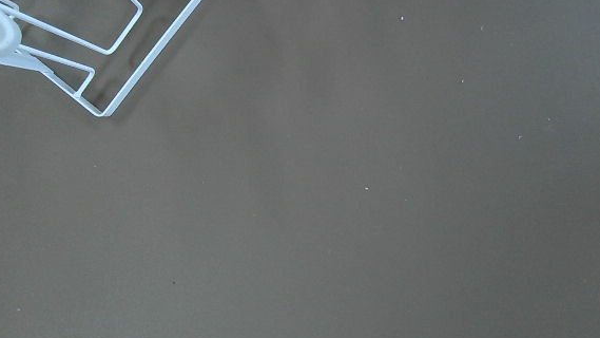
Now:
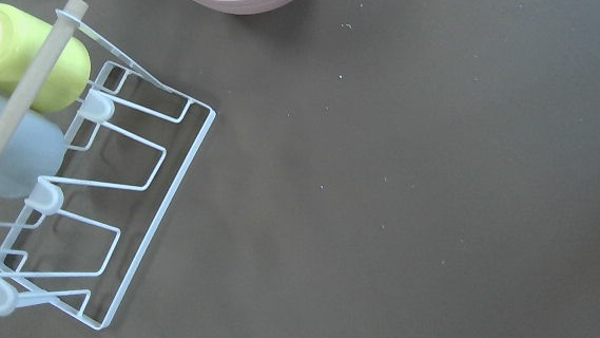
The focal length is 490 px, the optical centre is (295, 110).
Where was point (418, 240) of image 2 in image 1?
[497, 106]
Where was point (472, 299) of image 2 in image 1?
[538, 184]
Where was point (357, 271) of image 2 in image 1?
[417, 124]
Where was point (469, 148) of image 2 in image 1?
[591, 16]
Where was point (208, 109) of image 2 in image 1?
out of view
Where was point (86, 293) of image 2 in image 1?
[90, 71]
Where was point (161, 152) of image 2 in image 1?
out of view
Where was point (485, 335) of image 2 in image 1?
[539, 224]
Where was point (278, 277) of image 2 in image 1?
[324, 108]
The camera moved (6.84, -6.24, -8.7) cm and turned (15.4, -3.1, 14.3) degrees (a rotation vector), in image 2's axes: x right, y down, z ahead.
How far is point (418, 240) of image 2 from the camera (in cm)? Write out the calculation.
In image 1: (497, 106)
Lens distortion: small
Corrected for the turn = (497, 106) rotated by (-15.4, 3.1, -14.3) degrees = (542, 184)
Parallax in x = 542 - 418 = 124 px
Pixels from centre = 542 - 295 = 247 px
Depth = (focal length * move right - pixels from centre * move ahead) / parallax = (490 * 6.84 - 247 * (-8.7)) / 124 = (3351.6 - (-2148.9)) / 124 = 5500.5 / 124 = 44.4 cm
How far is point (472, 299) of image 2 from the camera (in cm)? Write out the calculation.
In image 1: (538, 184)
Lens distortion: small
Corrected for the turn = (538, 184) rotated by (-15.4, 3.1, -14.3) degrees = (618, 256)
Parallax in x = 618 - 472 = 146 px
Pixels from centre = 618 - 295 = 323 px
Depth = (focal length * move right - pixels from centre * move ahead) / parallax = (490 * 6.84 - 323 * (-8.7)) / 146 = (3351.6 - (-2810.1)) / 146 = 6161.7 / 146 = 42.2 cm
